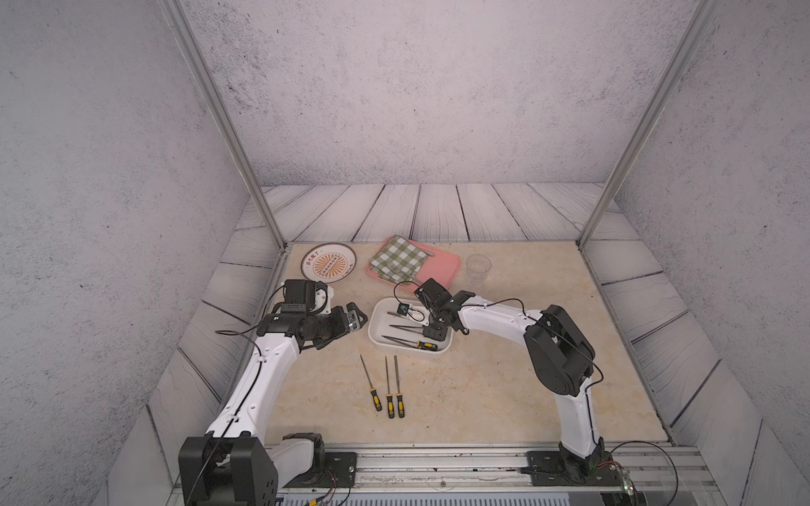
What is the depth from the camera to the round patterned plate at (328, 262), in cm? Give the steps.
Physical span ≈ 20.3 cm
Edge pixels: (301, 264), (356, 260)
Apparent span = √((356 − 301)² + (264 − 260)²) = 55 px
Focal length ≈ 320 px
Depth = focal length × physical span / apparent span = 320 × 20.3 / 55 = 118.1 cm
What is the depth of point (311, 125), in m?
0.93
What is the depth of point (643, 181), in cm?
94.2
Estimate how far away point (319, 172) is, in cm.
104.7
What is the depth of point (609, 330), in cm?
99.5
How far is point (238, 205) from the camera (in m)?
1.00
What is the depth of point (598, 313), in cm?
104.3
